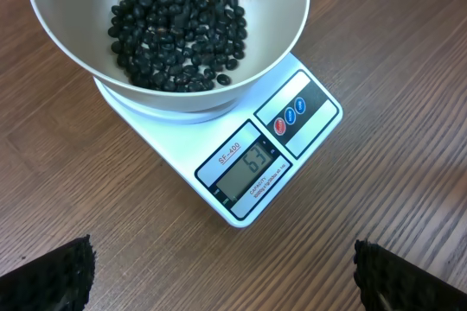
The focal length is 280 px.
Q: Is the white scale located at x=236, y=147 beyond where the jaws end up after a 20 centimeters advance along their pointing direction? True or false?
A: false
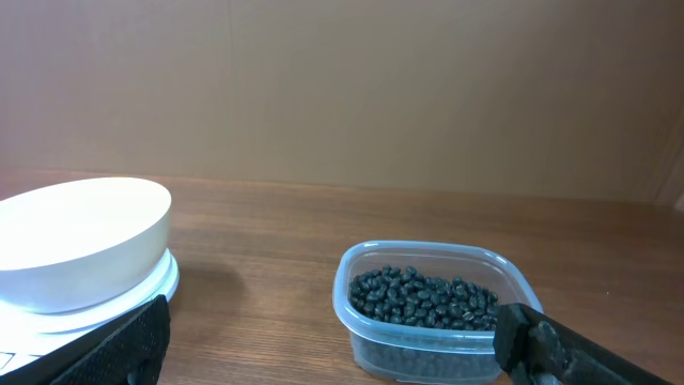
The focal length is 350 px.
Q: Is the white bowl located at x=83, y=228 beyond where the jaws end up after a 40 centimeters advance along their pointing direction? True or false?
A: false
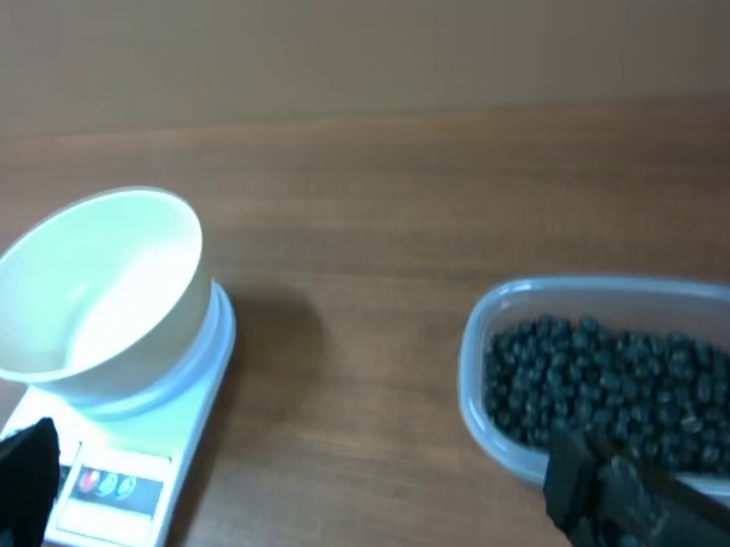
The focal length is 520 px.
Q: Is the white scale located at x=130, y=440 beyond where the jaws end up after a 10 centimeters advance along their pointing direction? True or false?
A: true
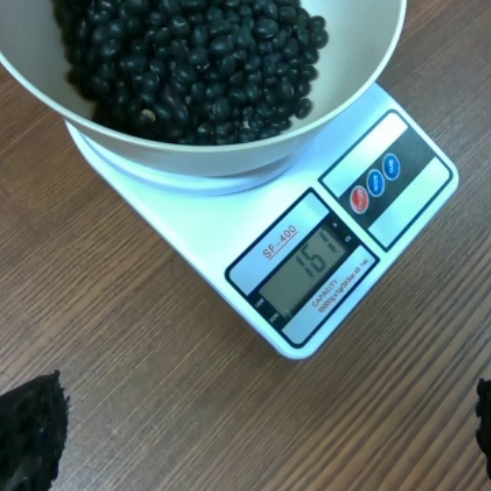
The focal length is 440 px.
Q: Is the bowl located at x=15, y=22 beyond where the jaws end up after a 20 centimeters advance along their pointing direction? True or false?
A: false
